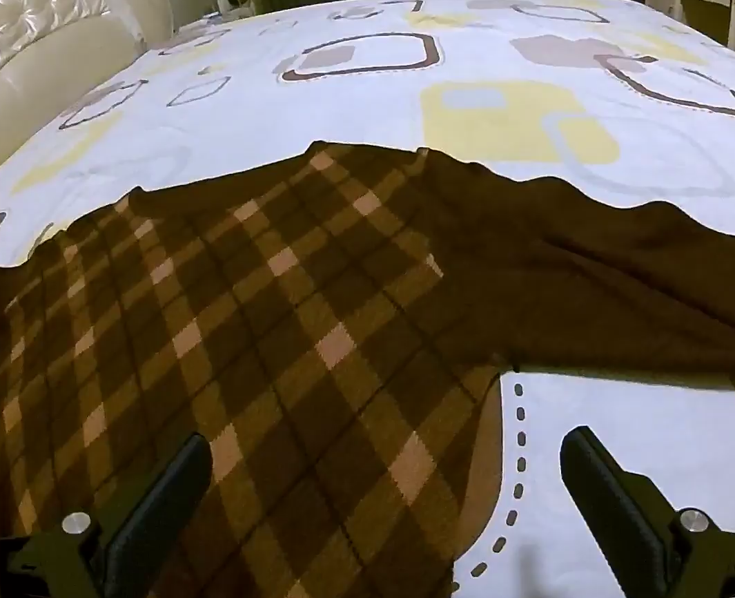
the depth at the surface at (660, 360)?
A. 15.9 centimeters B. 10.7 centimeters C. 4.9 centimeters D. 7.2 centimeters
A. 15.9 centimeters

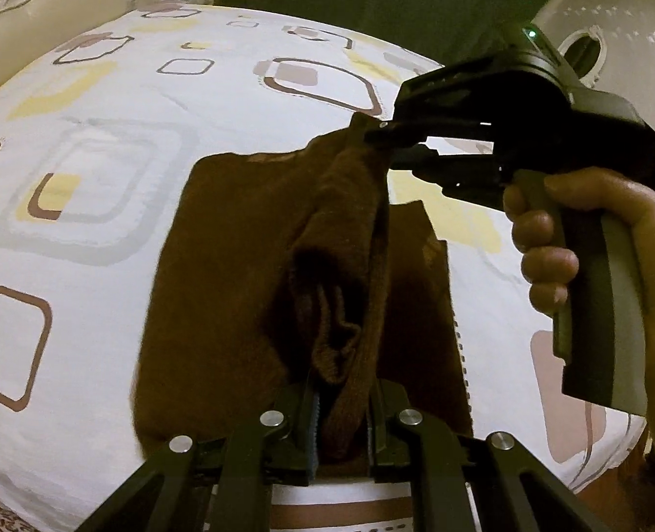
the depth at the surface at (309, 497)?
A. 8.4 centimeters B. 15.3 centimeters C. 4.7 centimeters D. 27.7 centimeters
B. 15.3 centimeters

